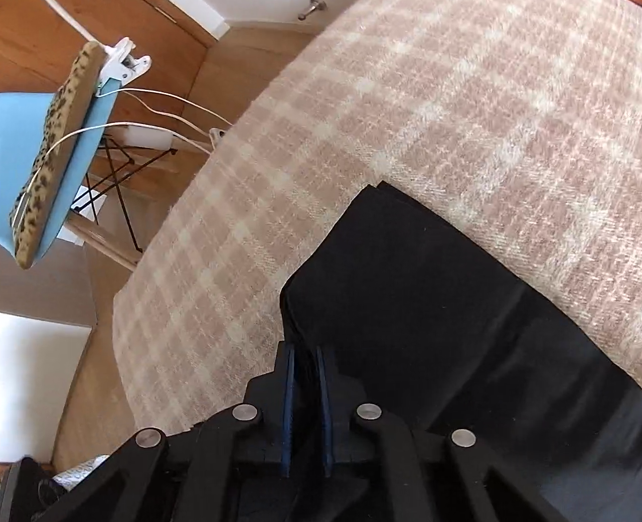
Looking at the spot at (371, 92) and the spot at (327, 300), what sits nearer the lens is the spot at (327, 300).
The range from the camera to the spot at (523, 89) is 11.8 centimeters.
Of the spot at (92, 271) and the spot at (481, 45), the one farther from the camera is the spot at (92, 271).
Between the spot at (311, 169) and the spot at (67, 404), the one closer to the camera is the spot at (311, 169).
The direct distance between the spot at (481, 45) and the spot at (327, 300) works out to 17.7 centimeters.
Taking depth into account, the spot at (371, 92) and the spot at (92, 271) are 150.6 centimeters apart.
